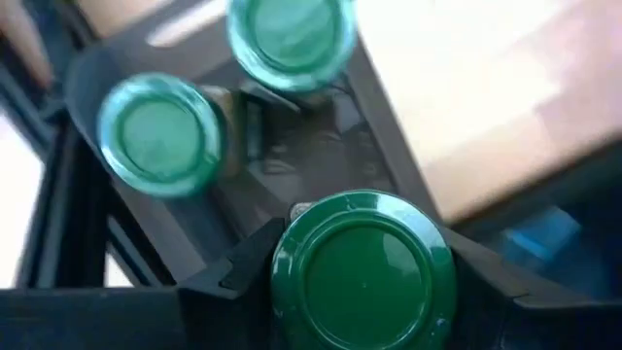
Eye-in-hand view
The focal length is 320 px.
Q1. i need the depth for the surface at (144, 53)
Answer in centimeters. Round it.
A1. The camera is 15 centimeters from the surface at (144, 53).

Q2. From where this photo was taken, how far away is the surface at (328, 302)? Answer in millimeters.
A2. Somewhere near 74 millimeters.

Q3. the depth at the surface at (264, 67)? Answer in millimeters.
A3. 114 millimeters from the camera.

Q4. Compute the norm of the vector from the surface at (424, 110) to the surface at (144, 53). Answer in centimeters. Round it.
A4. ~18 centimeters

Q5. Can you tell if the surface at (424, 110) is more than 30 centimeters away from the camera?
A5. No

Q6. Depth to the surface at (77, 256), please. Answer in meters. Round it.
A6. About 0.13 meters from the camera.

